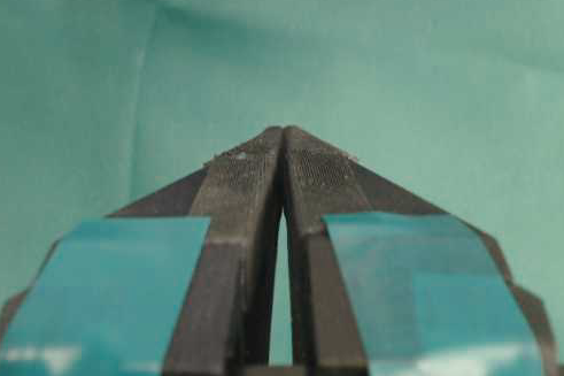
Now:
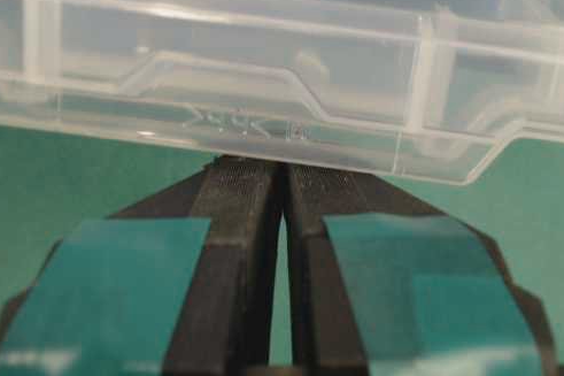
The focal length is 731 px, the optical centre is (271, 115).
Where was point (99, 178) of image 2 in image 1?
[72, 103]
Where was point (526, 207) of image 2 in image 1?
[493, 149]
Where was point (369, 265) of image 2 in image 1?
on the gripper
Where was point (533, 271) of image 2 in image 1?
[499, 218]
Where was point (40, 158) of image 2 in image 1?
[15, 79]
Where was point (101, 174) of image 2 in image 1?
[74, 98]
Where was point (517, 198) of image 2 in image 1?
[484, 139]
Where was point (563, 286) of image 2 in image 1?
[529, 235]
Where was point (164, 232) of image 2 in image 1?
on the gripper
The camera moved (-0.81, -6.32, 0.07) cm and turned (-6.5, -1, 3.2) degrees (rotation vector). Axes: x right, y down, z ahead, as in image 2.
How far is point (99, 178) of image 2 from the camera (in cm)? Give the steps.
Same point in image 1: (72, 103)
Lens distortion: small
Corrected for the turn = (72, 103) rotated by (6.5, 1, -3.2) degrees = (82, 31)
Disparity in y = 31 - 178 = -147 px
Pixels from centre = 31 - 115 = -84 px
Depth = (focal length × move down - pixels from centre × move ahead) / disparity = (731 × (-6.32) - (-84) × 0.07) / (-147) = (-4619.92 - (-5.88)) / (-147) = -4614.04 / (-147) = 31.4 cm
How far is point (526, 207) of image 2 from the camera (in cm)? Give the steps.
Same point in image 1: (493, 149)
Lens distortion: small
Corrected for the turn = (493, 149) rotated by (6.5, 1, -3.2) degrees = (507, 53)
Disparity in y = 53 - 207 = -154 px
Pixels from centre = 53 - 115 = -62 px
Depth = (focal length × move down - pixels from centre × move ahead) / disparity = (731 × (-6.32) - (-62) × 0.07) / (-154) = (-4619.92 - (-4.34)) / (-154) = -4615.58 / (-154) = 30.0 cm
